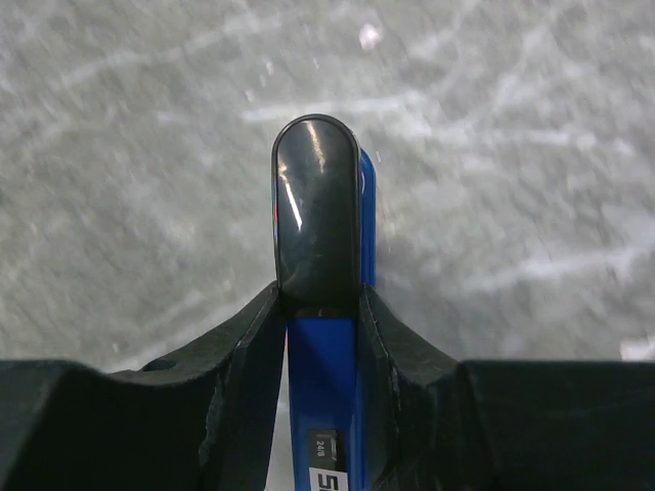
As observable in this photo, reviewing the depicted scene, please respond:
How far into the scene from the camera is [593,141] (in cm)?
16.7

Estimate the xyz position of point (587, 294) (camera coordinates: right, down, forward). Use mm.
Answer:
(105, 21, 165)

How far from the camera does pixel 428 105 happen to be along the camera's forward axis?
0.582 feet

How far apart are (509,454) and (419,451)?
0.02 m

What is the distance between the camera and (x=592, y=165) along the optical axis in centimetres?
16.7

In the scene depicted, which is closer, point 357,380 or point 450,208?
point 357,380

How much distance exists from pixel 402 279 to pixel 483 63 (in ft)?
0.33

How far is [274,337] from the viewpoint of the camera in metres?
0.11

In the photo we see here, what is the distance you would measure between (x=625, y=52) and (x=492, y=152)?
68 mm

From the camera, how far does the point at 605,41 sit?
16.9cm

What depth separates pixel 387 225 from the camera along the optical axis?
0.583 ft

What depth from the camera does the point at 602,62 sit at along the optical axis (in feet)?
0.55

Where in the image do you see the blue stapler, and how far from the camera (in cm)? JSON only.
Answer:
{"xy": [317, 194], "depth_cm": 12.2}

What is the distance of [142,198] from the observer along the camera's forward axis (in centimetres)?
19.4

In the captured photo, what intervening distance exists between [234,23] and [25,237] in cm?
15.1

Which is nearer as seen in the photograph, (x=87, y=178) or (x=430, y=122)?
(x=430, y=122)

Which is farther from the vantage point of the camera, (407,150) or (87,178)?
(87,178)

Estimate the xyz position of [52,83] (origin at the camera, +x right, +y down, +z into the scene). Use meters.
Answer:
(-0.145, -0.082, 0.204)
